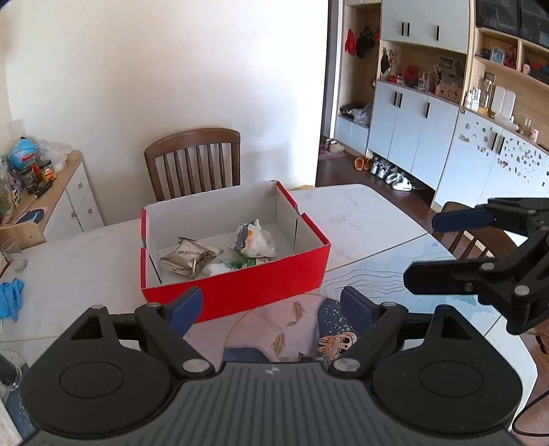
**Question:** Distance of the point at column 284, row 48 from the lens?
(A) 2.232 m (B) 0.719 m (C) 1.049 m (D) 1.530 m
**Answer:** (C)

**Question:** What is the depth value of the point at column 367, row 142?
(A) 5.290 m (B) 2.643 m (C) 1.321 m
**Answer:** (B)

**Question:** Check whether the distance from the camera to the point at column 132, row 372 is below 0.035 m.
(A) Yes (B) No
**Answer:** (B)

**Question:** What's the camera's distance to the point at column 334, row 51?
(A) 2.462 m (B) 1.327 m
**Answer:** (A)

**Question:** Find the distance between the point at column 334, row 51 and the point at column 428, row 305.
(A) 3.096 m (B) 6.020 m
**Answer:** (A)

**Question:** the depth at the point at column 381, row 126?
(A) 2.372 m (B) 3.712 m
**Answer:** (A)

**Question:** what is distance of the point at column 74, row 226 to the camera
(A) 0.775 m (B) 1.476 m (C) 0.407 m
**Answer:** (A)

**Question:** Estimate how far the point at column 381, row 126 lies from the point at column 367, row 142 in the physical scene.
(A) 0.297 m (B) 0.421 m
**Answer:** (A)

